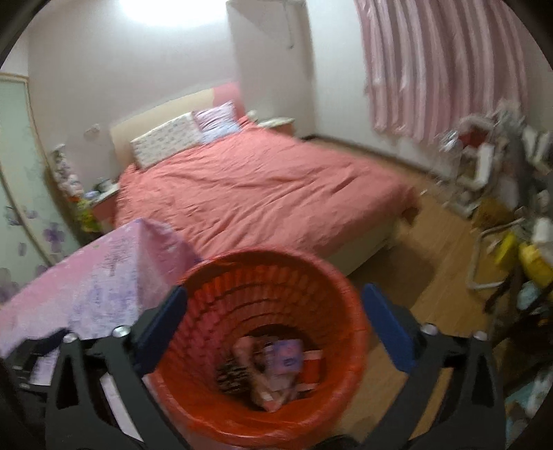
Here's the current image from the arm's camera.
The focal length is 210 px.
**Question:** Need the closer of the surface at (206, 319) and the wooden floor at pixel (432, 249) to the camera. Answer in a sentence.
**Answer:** The surface at (206, 319) is closest.

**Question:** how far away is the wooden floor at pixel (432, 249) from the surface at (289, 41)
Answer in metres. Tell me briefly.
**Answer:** About 2.83 m, straight-line.

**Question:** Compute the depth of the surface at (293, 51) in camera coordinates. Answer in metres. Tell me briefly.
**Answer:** Close to 2.12 m.

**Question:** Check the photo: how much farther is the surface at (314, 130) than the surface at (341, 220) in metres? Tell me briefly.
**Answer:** Roughly 2.17 m farther from the camera.

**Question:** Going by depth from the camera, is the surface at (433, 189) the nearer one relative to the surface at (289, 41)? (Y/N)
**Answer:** Y.

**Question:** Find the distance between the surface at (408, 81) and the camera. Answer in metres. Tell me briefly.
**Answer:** Roughly 1.35 m from the viewpoint.

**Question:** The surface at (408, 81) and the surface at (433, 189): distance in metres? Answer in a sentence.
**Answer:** It comes to 1.04 m.

